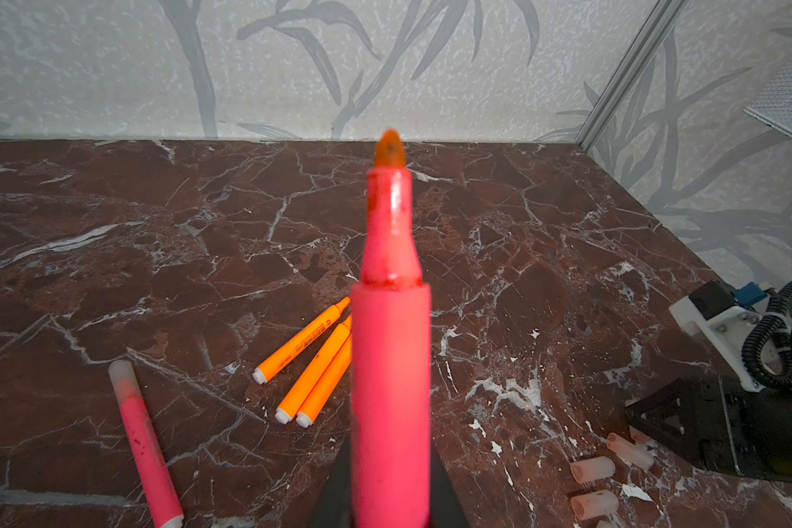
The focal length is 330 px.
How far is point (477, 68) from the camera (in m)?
0.611
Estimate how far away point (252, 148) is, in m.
0.513
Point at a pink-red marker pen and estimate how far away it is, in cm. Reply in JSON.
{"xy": [150, 463], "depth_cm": 23.6}
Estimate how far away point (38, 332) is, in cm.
28.9
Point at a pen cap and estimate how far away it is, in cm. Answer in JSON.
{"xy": [121, 369], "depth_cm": 27.4}
